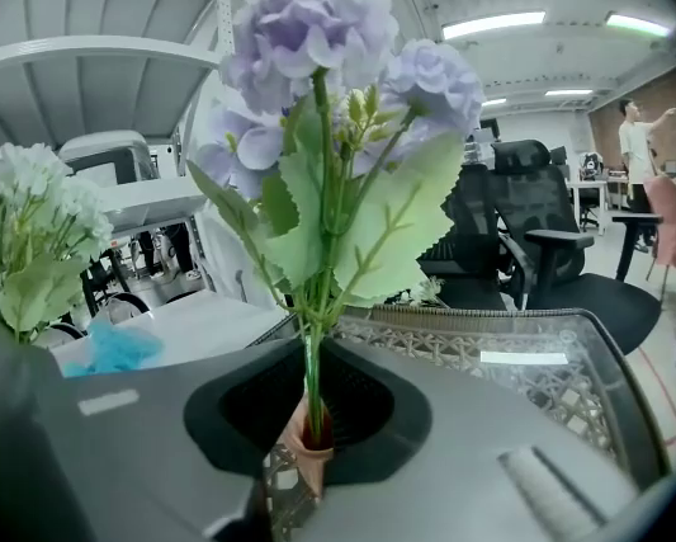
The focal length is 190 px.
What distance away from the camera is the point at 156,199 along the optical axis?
275 mm

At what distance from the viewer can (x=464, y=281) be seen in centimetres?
83.5

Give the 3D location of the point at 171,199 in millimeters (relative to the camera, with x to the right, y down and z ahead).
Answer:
(-362, -149, 313)

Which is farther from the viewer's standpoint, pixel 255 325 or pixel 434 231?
pixel 255 325

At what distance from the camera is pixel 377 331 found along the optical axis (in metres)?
0.38

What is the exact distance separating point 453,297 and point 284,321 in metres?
0.65

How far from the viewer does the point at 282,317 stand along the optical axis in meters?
0.60

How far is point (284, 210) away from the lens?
0.10 meters

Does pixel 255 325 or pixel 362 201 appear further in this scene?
pixel 255 325

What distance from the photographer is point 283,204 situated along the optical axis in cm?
9.4

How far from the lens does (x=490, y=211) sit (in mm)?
741

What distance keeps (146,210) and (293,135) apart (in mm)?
505

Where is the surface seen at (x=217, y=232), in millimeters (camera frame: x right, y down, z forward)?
(-576, -174, 805)

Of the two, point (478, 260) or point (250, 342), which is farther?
point (478, 260)

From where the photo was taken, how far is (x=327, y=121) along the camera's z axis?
0.08 meters

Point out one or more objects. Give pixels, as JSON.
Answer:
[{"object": "small pinkish vase", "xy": [302, 463]}]

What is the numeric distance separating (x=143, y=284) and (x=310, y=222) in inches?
182.25

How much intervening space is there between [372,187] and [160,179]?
1.461ft
